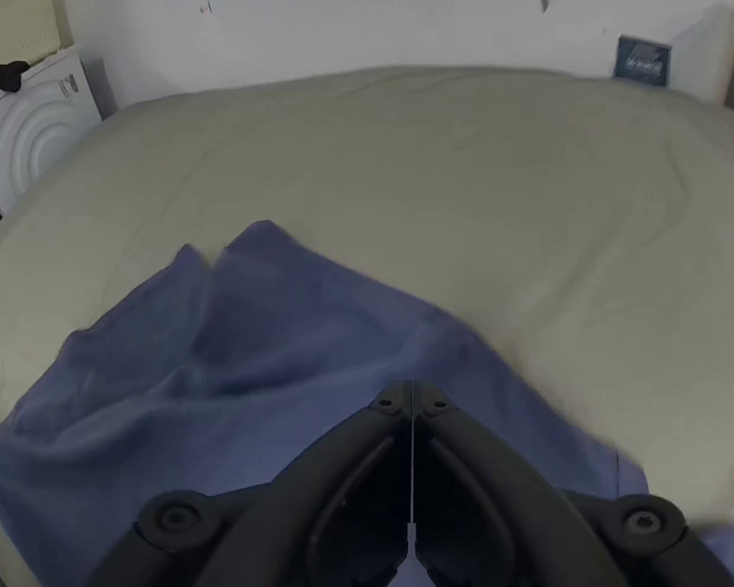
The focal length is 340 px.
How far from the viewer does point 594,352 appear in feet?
0.595

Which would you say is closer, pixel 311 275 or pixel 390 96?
pixel 311 275

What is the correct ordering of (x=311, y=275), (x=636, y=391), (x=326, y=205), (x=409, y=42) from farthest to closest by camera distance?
(x=409, y=42)
(x=326, y=205)
(x=311, y=275)
(x=636, y=391)

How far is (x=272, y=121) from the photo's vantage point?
1.645 ft

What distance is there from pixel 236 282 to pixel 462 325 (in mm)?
180

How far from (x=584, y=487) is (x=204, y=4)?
123.0 cm

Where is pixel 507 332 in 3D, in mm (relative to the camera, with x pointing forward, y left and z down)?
(205, -90, 27)

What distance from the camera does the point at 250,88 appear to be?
2.364 ft

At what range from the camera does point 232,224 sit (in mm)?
326

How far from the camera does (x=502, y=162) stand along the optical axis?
0.321 m

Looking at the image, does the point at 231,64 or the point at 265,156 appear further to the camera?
the point at 231,64

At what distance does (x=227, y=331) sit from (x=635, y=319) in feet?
0.974

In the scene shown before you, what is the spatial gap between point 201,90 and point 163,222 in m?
0.851

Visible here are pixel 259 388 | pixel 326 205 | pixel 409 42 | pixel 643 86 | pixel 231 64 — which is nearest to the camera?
pixel 259 388

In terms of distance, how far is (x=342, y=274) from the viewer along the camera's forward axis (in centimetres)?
25.8

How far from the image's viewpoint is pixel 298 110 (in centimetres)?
51.5

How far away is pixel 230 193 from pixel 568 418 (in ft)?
1.281

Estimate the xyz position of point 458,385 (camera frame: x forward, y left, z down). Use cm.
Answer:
(18.6, -5.1, 5.5)

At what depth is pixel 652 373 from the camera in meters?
0.161

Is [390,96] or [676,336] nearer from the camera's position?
[676,336]

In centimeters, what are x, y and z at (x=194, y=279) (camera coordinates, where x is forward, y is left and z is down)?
(28.2, 15.7, -0.8)

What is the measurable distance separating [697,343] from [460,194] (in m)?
0.242

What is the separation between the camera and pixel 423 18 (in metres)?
0.621
